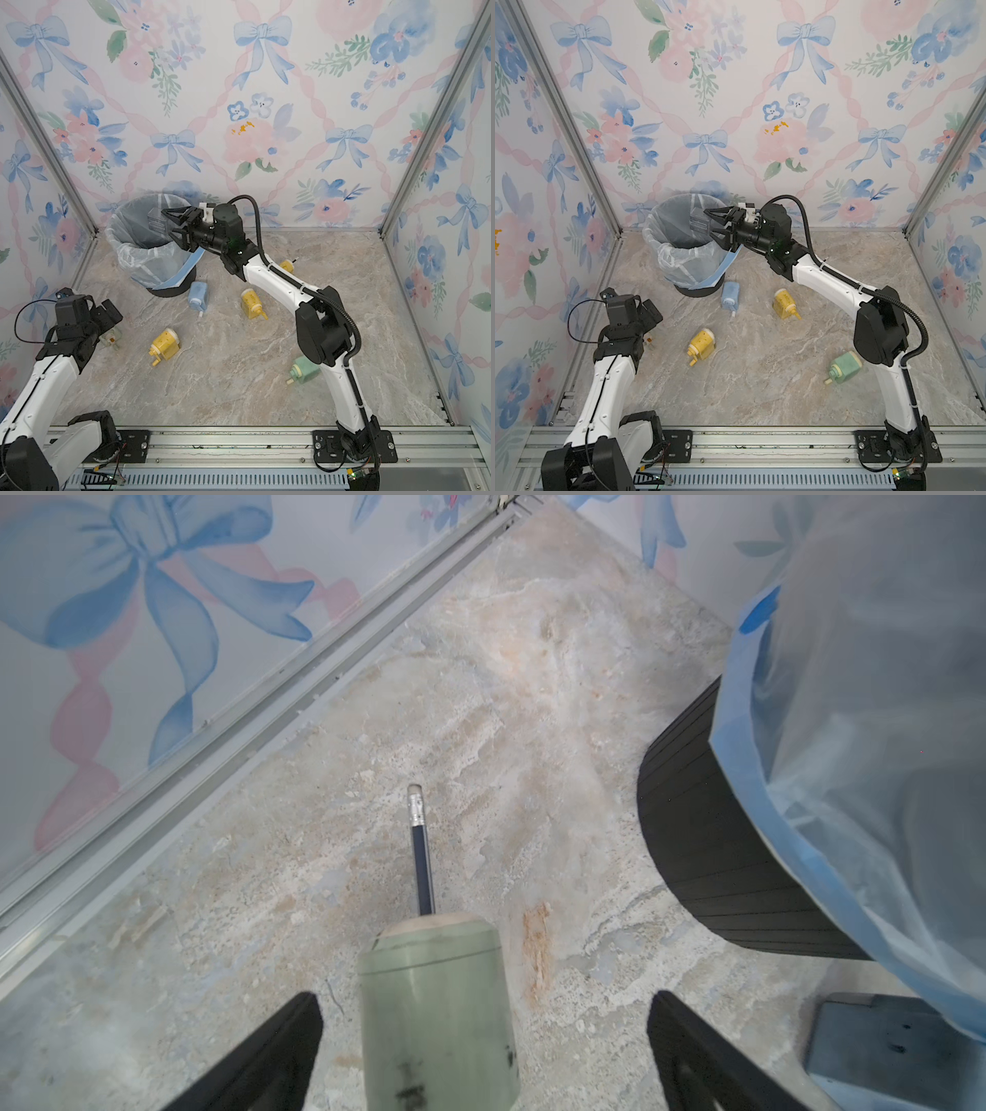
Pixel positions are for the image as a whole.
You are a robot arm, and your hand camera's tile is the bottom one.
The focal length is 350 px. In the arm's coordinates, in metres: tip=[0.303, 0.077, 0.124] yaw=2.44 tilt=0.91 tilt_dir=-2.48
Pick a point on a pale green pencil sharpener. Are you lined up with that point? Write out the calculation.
Pale green pencil sharpener: pixel (434, 1006)
Going straight down, the gripper lands at: (469, 998)
Offset right in the picture ≈ -0.012 m
Offset up in the picture ≈ -0.003 m
Picture right, in the arm's axes = (cos(yaw), sin(yaw)) = (cos(2.44), sin(2.44)) = (-0.764, 0.645)
Picture up, in the arm's axes = (-sin(yaw), cos(yaw)) = (-0.645, -0.764)
Move = offset right × picture right + offset up × picture up = -0.012 × (-0.764, 0.645) + (-0.003) × (-0.645, -0.764) = (0.011, -0.005) m
New position = tip + move = (0.303, 0.077) + (0.011, -0.005) = (0.314, 0.072) m
Length of the move = √(0.011² + (-0.005)²) = 0.012 m
Lined up (within 0.02 m)? 0.012 < 0.02, so yes
